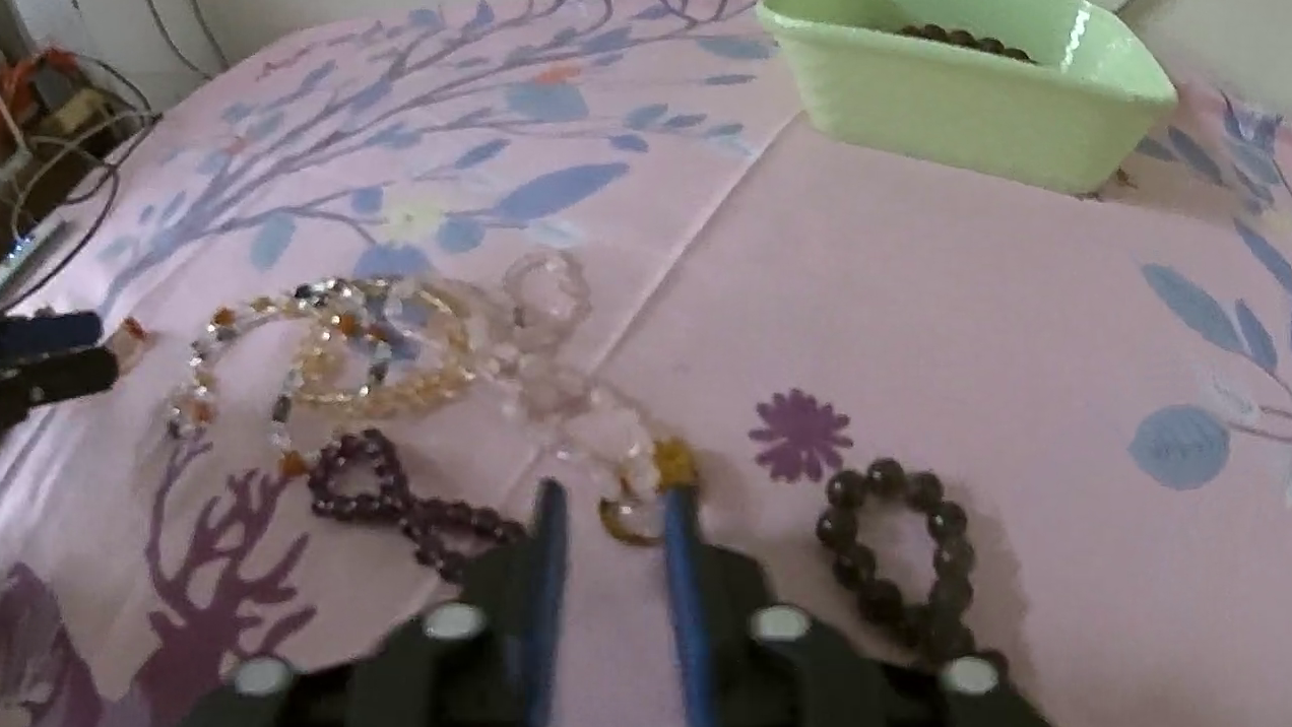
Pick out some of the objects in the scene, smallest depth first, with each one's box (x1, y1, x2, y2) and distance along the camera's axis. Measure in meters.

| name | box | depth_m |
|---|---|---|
| black bead bracelet | [816, 458, 976, 664] | 0.104 |
| black bead bracelet | [308, 428, 527, 585] | 0.147 |

